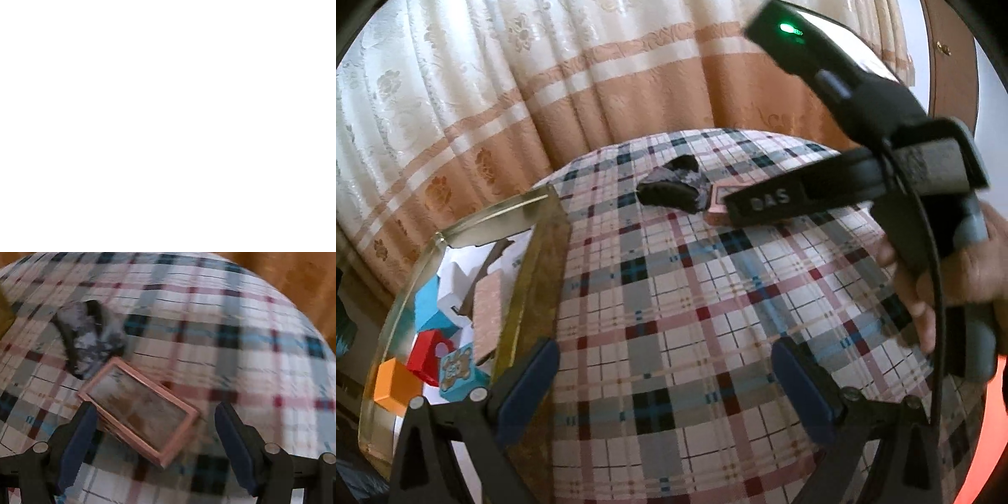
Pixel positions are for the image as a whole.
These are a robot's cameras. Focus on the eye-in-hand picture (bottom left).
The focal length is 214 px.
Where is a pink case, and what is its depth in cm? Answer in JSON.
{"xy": [142, 415], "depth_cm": 12.1}
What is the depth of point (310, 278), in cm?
34.7
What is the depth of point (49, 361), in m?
0.170
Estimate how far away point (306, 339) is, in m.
0.155
